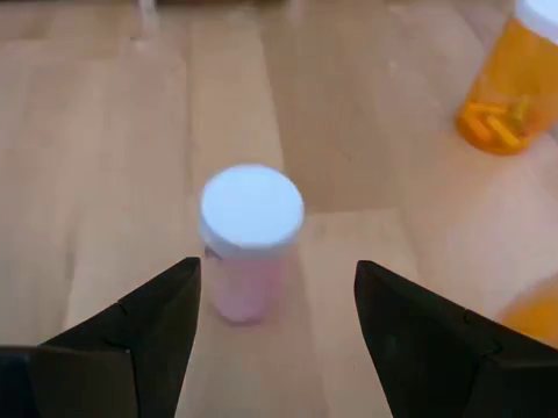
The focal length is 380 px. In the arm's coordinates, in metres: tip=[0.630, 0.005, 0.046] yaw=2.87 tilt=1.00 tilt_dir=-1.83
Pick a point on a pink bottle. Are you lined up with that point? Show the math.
Pink bottle: pixel (249, 242)
Spot straight below the gripper: (280, 278)
Offset right in the image ≈ -0.009 m
Offset up in the image ≈ 0.002 m
Image right, in the arm's axes = (cos(yaw), sin(yaw)) = (cos(2.87), sin(2.87)) = (-0.963, 0.268)
Image up, in the arm's axes = (-sin(yaw), cos(yaw)) = (-0.268, -0.963)
Move = offset right × image right + offset up × image up = -0.009 × (-0.963, 0.268) + 0.002 × (-0.268, -0.963) = (0.008, -0.004) m
New position = tip + move = (0.630, 0.005) + (0.008, -0.004) = (0.638, 0.001) m
Length of the move = √(0.008² + (-0.004)²) = 0.009 m
Lined up (within 0.02 m)? 0.009 < 0.02, so yes
